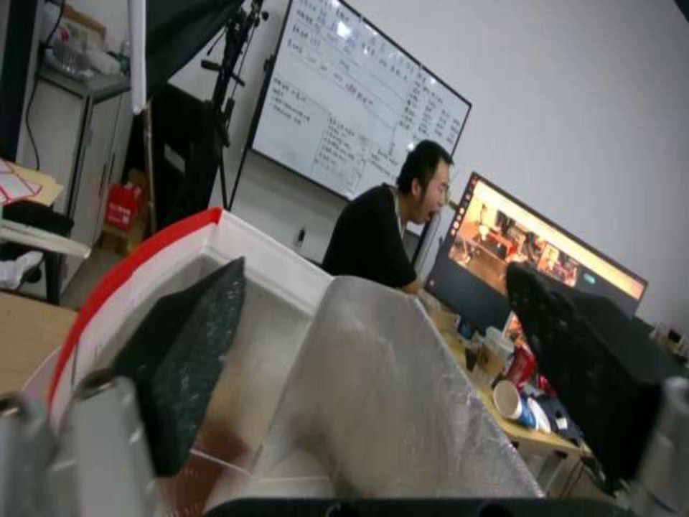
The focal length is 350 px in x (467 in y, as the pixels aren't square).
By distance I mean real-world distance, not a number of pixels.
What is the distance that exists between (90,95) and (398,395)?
159.4 cm

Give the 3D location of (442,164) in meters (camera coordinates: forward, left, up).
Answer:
(1.540, -0.431, 0.308)

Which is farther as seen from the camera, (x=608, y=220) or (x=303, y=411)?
(x=608, y=220)

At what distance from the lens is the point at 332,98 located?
2310mm

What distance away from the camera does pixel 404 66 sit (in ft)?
7.91

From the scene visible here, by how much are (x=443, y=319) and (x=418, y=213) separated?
0.42 meters

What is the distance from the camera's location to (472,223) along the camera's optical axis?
48.88 inches

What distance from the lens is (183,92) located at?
87.64 inches

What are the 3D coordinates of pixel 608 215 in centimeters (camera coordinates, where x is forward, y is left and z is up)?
(350.5, -268.1, 32.3)

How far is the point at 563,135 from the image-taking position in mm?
3067

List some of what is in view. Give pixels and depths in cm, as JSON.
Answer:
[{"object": "cup", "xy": [507, 401], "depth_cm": 107.9}]

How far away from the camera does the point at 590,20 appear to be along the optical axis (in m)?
2.83

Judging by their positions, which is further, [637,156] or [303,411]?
[637,156]

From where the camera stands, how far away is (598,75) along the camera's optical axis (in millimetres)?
3001

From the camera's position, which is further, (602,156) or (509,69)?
(602,156)

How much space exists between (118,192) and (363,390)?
233.3 centimetres

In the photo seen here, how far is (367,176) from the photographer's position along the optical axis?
257.3 cm

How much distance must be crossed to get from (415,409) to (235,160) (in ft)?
7.37
